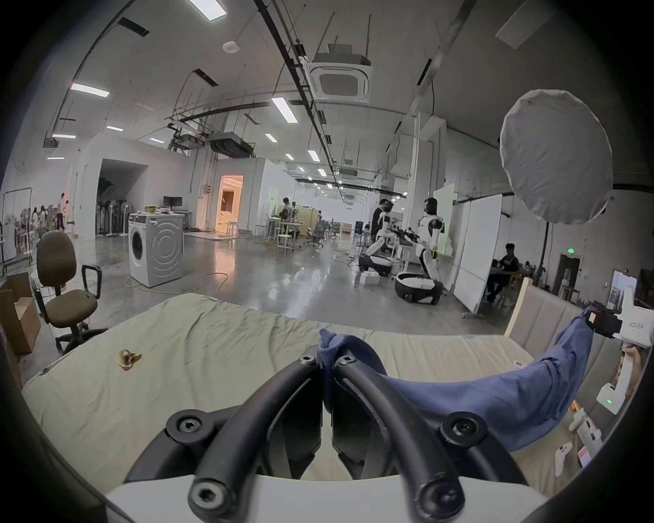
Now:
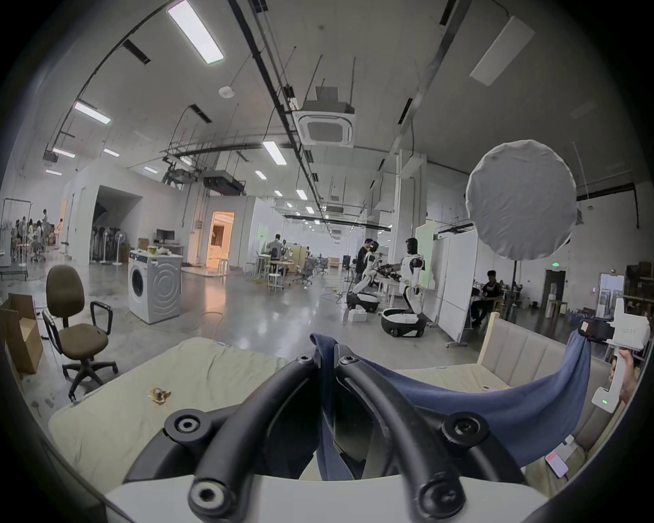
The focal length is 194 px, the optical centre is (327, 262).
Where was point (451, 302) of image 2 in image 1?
[469, 270]
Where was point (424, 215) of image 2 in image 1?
[442, 181]
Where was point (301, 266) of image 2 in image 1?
[312, 229]
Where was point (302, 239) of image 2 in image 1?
[314, 204]
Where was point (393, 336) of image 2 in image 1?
[408, 302]
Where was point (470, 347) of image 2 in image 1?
[486, 321]
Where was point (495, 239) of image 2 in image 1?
[530, 194]
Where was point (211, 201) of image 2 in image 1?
[219, 165]
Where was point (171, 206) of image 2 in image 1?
[178, 172]
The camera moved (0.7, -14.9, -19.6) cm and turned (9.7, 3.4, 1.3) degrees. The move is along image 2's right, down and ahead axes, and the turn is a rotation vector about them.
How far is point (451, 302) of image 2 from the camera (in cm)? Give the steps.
Same point in image 1: (469, 270)
Lens distortion: too large to triangulate
Depth by eye: about 286.1 cm
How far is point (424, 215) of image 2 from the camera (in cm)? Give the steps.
Same point in image 1: (442, 181)
Lens distortion: too large to triangulate
Depth by eye: about 586.4 cm
